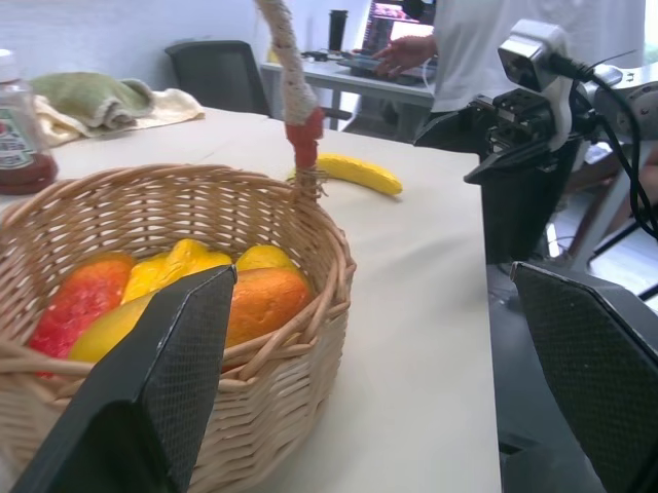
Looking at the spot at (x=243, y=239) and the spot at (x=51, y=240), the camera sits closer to the spot at (x=51, y=240).
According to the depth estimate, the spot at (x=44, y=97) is 0.62 m from the camera.
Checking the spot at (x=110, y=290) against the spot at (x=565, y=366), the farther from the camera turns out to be the spot at (x=110, y=290).
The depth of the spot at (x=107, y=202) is 0.28 m.
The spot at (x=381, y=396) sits 0.27 m from the camera.
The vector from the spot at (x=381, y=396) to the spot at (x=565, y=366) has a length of 0.20 m.
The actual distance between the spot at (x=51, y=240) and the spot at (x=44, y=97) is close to 0.51 m.
